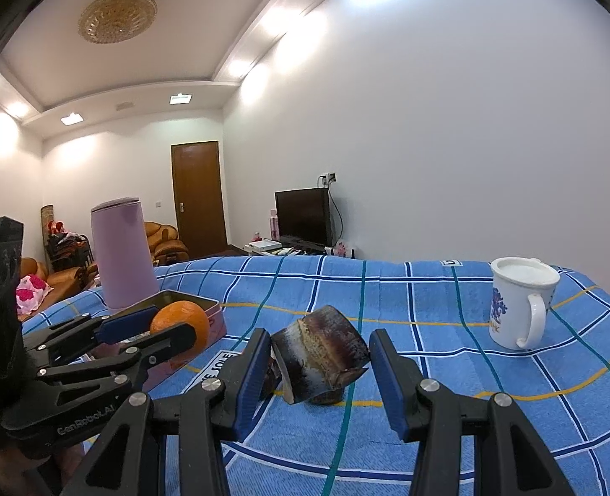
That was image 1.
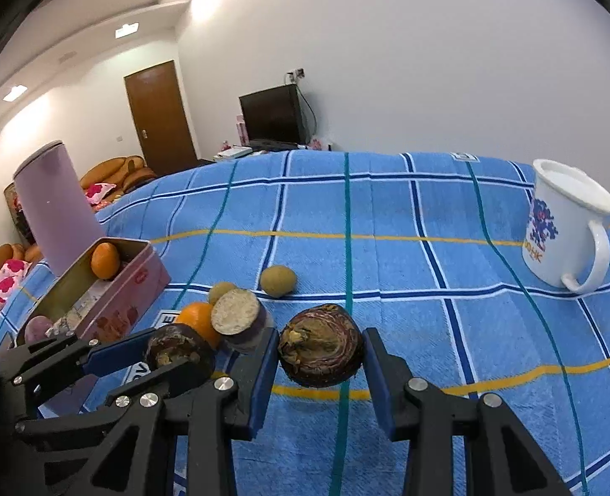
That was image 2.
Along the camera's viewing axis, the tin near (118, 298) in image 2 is 18.5 cm out.
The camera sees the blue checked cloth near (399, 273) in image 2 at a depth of 20.2 cm.
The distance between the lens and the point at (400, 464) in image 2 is 8.7 cm.
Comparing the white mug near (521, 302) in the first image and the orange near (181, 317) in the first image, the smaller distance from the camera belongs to the orange.
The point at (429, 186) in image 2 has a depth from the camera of 25.7 cm.
